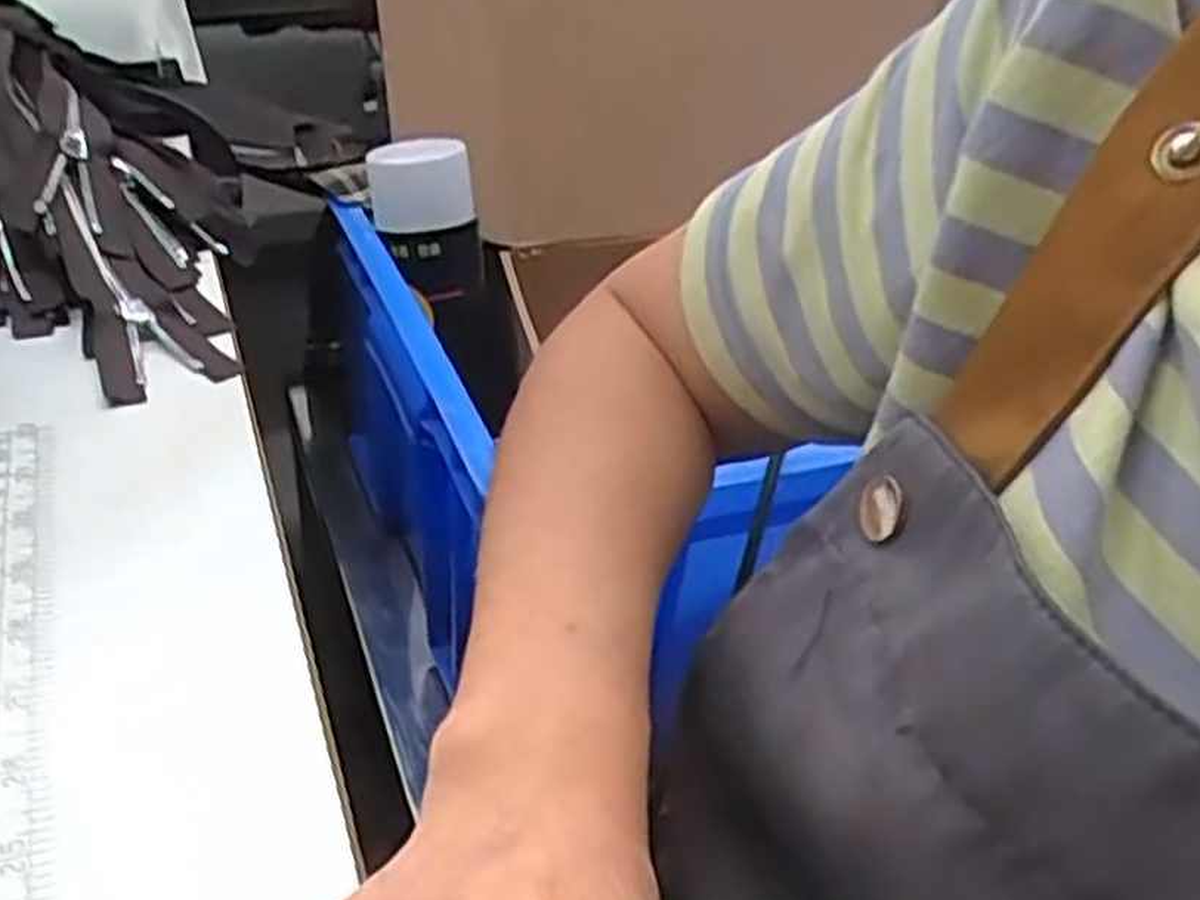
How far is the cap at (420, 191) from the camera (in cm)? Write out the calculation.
Edges: (368, 186), (472, 186)
True size ≈ 6.3 cm
Size in pixels = 472 − 368 = 104 px
Focal length ≈ 1110 px
Distance from the camera = focal length × true size ÷ size in pixels = 1110 × 6.3 ÷ 104 = 67.2 cm
